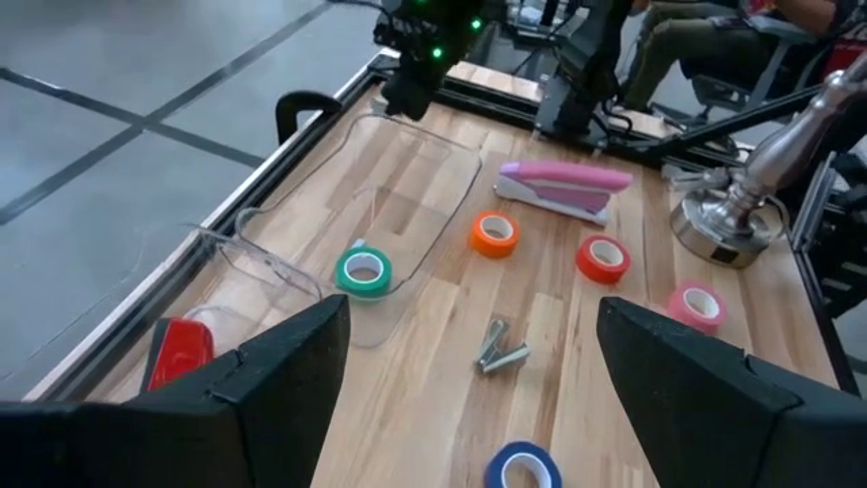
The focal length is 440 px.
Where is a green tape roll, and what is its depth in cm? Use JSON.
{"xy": [362, 258], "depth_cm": 49.3}
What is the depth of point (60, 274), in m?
1.415
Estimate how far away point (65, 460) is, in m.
0.035
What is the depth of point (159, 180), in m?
1.760
